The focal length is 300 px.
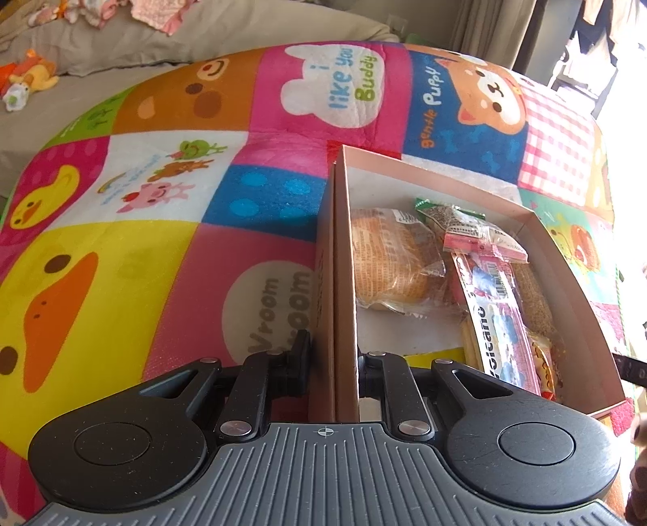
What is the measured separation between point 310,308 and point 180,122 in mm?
302

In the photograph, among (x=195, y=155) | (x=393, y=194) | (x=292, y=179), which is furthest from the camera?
(x=195, y=155)

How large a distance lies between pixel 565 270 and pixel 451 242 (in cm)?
10.9

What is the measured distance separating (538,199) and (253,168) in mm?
426

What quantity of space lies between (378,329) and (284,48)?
376mm

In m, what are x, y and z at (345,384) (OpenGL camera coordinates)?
(0.005, -0.036, -0.089)

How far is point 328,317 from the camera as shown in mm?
116

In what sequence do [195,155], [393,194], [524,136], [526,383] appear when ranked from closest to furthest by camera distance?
[526,383], [393,194], [195,155], [524,136]

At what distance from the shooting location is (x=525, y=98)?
35.0 cm

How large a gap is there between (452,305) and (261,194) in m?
0.173

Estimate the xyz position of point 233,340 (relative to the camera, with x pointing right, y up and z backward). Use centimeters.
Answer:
(-5.2, -3.9, -15.4)

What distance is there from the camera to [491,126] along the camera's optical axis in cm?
35.3

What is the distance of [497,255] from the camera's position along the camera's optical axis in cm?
18.0

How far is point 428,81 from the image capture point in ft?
1.086

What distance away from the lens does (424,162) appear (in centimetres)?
36.9

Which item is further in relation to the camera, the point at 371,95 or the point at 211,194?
the point at 371,95

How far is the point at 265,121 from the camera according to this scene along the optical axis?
0.335 metres

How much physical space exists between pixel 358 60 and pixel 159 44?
2.819 feet

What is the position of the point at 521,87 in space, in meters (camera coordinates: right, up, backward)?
(0.315, 0.297, -0.355)

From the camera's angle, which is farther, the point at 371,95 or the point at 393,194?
the point at 371,95

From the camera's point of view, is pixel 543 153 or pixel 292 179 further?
pixel 543 153

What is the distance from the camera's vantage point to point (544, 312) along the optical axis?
186 mm

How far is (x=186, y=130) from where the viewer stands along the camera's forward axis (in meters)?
0.316
